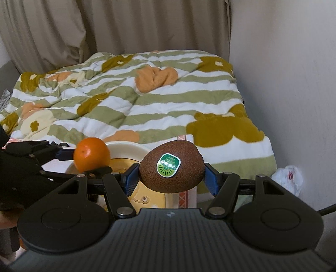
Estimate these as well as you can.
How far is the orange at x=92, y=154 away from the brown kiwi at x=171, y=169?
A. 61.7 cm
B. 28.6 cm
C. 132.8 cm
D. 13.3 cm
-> D
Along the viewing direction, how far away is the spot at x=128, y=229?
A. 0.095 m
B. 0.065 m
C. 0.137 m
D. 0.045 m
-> D
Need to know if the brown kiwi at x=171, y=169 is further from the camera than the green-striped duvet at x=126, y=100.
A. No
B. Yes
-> A
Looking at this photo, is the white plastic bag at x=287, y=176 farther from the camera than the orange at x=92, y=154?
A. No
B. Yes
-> B
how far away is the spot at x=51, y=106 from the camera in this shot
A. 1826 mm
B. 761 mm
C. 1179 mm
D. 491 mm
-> B
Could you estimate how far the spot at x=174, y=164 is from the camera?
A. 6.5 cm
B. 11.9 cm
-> B
